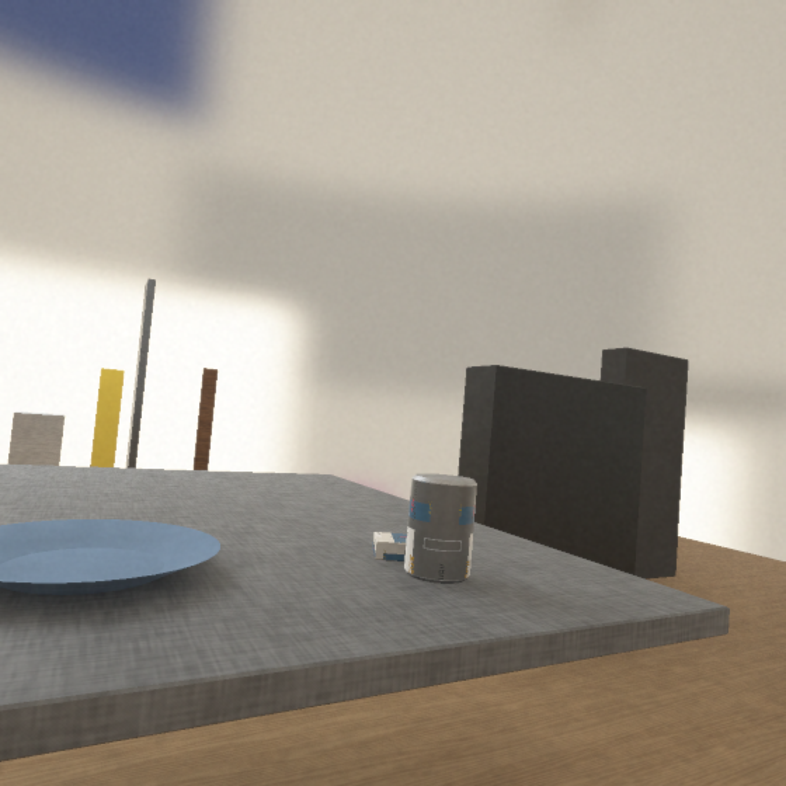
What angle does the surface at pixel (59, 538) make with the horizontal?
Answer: About 22 degrees
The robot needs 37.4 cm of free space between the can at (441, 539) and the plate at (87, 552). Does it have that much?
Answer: Nope
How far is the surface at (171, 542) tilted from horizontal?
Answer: About 24 degrees
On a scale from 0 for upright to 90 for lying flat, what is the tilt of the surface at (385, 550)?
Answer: About 0 degrees
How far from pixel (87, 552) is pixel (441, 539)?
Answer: About 37.3 cm
